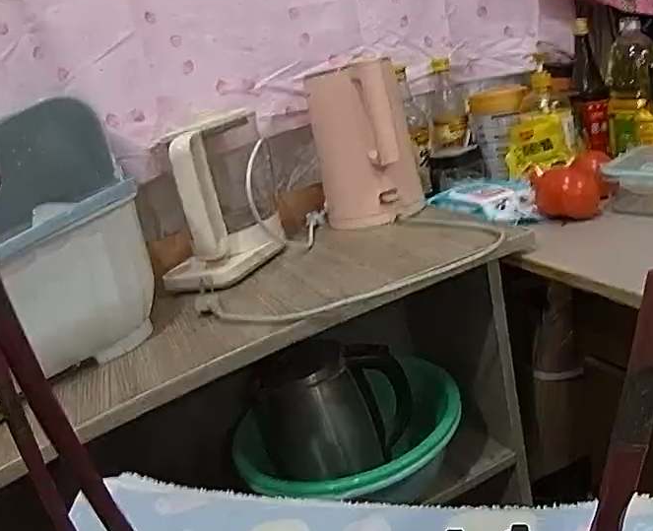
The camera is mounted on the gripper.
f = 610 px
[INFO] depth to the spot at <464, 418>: 90.7 centimetres
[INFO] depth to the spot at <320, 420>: 80.5 centimetres
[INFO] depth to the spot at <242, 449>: 85.8 centimetres
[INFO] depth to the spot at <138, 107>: 86.5 centimetres
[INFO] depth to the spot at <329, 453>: 81.6 centimetres
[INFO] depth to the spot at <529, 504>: 89.3 centimetres
